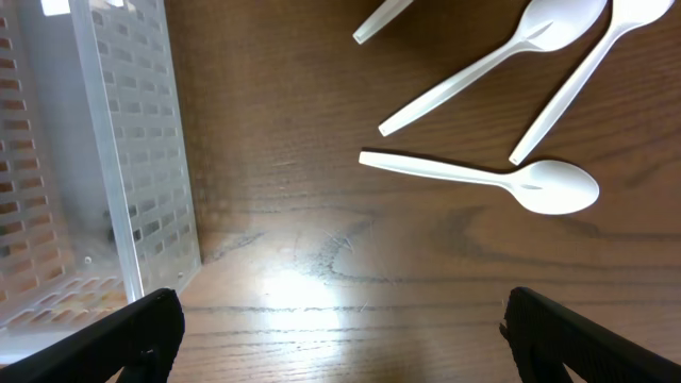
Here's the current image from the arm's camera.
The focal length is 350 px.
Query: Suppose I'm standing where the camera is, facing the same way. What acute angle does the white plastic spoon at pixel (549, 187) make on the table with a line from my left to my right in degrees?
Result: 2°
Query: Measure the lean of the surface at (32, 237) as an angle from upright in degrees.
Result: 1°
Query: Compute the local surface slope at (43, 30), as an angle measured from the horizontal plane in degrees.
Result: 2°
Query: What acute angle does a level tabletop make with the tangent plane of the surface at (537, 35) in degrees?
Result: 3°
